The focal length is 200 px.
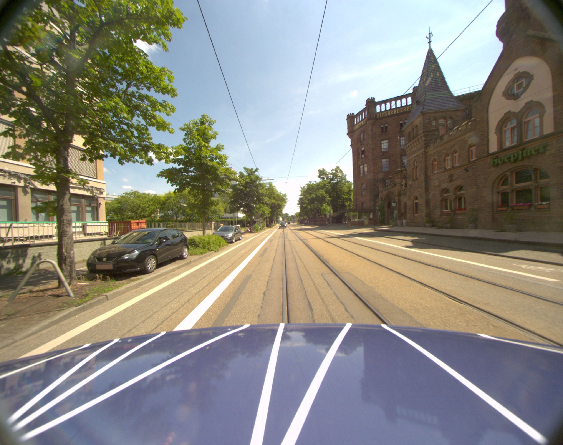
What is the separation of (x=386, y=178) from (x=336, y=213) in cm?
3549

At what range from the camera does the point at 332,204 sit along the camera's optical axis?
6936cm

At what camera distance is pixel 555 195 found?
1056 cm

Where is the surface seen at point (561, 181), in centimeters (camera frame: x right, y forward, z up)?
(1449, 1026, 226)

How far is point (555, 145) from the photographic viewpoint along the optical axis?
34.4 feet

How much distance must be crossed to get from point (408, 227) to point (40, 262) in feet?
92.3

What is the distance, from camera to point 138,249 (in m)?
6.41

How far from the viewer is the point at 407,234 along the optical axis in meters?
17.7

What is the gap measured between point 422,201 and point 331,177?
51.0m

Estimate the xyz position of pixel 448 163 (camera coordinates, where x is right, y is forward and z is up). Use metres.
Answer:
(15.16, 18.04, 5.57)

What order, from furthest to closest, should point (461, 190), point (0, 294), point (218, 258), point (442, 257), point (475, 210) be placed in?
point (461, 190)
point (475, 210)
point (218, 258)
point (442, 257)
point (0, 294)

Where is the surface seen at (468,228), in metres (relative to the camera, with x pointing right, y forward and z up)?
(14.54, 15.46, -0.33)

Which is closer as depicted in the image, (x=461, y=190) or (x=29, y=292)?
(x=29, y=292)

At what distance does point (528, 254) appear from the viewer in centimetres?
778

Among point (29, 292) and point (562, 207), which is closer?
point (29, 292)

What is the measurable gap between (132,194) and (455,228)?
1780 inches

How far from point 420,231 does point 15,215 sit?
101 feet

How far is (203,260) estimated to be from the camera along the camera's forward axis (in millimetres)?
9786

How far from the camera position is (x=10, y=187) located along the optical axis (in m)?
13.3

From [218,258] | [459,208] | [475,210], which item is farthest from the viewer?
[459,208]

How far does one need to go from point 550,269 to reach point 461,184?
13.3 meters

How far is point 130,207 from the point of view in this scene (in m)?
32.0
